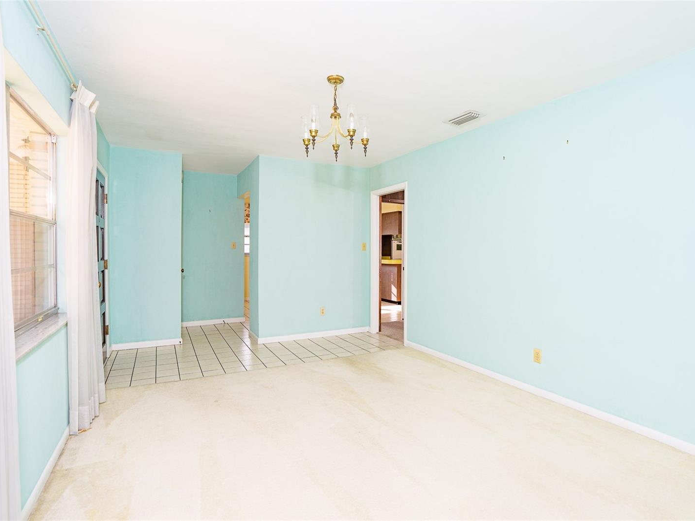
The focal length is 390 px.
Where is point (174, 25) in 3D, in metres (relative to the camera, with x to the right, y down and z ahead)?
(-0.97, -1.32, 2.21)

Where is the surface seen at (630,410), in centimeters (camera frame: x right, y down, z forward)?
(201, 107, 271)

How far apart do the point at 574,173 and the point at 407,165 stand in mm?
2339

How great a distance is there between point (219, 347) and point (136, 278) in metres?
1.36

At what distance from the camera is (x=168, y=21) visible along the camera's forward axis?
2179 mm

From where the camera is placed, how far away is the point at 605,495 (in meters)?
1.98

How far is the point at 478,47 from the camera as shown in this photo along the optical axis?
7.87 feet

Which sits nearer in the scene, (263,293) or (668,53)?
(668,53)

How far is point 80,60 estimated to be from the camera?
2620 mm

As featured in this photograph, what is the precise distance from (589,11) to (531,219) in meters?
1.73

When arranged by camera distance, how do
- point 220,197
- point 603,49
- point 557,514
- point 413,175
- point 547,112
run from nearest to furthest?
point 557,514, point 603,49, point 547,112, point 413,175, point 220,197

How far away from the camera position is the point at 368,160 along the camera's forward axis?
216 inches

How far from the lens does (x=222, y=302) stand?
22.4 ft

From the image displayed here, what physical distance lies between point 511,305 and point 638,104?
1.87 m

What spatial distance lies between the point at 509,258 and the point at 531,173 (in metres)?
0.80

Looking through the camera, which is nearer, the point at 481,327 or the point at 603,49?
the point at 603,49

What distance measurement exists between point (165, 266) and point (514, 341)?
14.1 feet

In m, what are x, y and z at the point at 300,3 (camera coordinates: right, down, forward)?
(-0.24, -1.31, 2.00)

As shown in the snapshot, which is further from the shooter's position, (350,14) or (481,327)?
(481,327)

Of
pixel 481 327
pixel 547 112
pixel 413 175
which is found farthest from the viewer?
pixel 413 175

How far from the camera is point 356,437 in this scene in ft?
8.69

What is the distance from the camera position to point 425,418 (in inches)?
115

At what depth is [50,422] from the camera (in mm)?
2267
